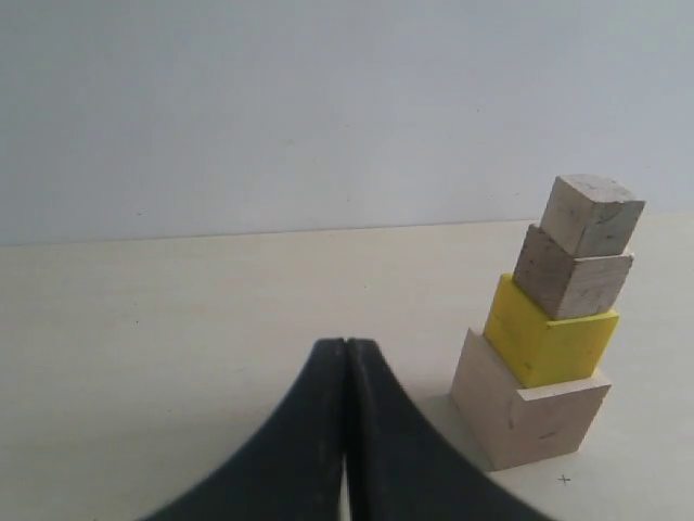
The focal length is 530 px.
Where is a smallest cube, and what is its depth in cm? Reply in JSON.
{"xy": [591, 214], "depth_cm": 32.7}
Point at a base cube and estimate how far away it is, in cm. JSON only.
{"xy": [522, 426], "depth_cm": 39.6}
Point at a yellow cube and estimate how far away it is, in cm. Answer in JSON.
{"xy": [548, 352], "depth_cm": 37.4}
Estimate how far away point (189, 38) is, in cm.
53.1
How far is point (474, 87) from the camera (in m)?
0.646
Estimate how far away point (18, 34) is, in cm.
48.8
